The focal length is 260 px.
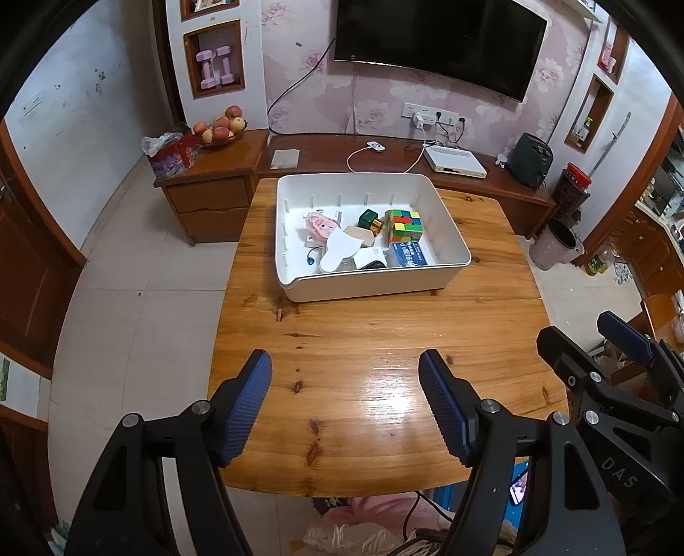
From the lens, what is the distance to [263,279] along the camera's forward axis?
17.49 inches

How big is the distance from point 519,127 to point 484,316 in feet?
5.069

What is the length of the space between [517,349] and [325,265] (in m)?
0.385

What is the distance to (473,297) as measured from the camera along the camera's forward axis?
45.4cm

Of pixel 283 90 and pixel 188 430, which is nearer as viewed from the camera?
pixel 188 430

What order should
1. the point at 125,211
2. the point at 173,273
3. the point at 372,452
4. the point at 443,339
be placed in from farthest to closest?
the point at 125,211, the point at 173,273, the point at 443,339, the point at 372,452

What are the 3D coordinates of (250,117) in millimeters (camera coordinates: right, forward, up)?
(-470, 1068, 856)

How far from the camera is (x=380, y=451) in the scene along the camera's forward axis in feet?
1.022

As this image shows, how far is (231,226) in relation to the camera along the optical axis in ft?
3.938

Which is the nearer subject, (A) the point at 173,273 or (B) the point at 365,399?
(B) the point at 365,399

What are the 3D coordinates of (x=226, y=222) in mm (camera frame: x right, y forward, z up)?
(-572, 1169, 315)

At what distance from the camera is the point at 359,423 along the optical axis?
333 mm

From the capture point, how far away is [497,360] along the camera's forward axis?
39.1 centimetres

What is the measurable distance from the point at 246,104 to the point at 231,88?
0.124m

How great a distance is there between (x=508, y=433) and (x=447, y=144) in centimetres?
167.4

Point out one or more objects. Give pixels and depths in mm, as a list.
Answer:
- colourful puzzle cube (404, 223): 462 mm
- wooden table (376, 342): 398 mm
- fruit bowl (220, 128): 915 mm
- white bin (368, 285): 399 mm
- blue box (408, 253): 452 mm
- gold cap (370, 220): 484 mm

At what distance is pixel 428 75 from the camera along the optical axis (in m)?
0.975

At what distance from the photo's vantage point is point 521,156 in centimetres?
114.9
